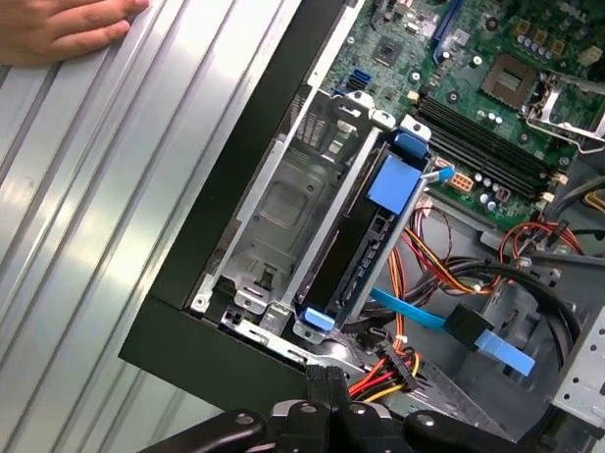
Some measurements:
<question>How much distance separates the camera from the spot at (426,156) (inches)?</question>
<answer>8.3in.</answer>
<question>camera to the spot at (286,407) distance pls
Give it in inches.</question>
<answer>4.6in.</answer>
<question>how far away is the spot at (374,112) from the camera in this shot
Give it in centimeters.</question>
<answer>20.7cm.</answer>
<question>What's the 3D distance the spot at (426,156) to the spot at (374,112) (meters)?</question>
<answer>0.037m.</answer>
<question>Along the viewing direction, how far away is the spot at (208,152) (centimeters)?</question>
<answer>36.2cm.</answer>
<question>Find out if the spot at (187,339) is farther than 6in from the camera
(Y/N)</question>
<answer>Y.</answer>
